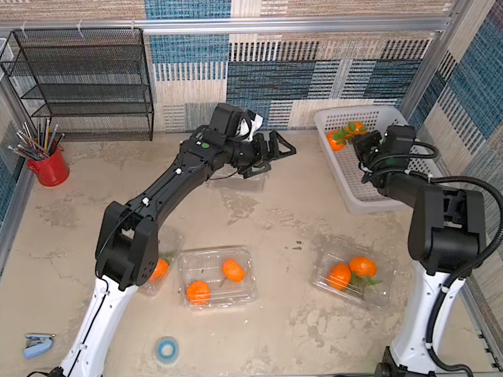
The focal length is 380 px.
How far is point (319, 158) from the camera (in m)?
1.158
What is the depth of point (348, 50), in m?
1.051
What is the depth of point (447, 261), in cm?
59.2
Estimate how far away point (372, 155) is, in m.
0.936
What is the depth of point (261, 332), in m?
0.843
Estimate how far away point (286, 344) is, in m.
0.832
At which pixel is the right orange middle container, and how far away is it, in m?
(231, 267), 0.888 m
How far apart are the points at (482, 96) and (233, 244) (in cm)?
69.2
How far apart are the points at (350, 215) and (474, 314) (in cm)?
35.8
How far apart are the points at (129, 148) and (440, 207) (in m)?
0.864
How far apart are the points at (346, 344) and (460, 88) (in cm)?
69.1
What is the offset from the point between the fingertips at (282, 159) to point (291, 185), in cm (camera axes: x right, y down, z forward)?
6.0, 6.7, 15.4
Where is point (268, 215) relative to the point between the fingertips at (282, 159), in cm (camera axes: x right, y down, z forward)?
-1.2, 15.1, 12.3
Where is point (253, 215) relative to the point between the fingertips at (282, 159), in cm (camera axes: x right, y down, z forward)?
-5.1, 14.9, 12.4
